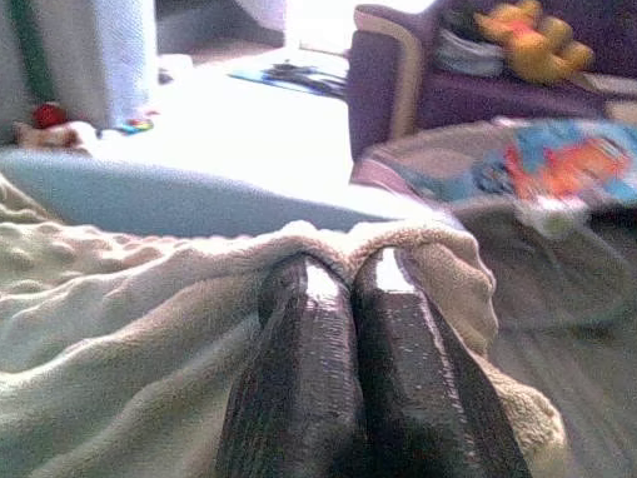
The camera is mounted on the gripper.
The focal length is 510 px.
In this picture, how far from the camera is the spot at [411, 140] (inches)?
50.1

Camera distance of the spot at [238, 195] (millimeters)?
329

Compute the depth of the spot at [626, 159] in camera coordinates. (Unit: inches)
42.2

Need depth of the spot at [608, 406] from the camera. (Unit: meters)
0.948

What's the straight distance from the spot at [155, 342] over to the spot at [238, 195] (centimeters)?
23.3

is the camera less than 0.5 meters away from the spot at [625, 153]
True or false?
False

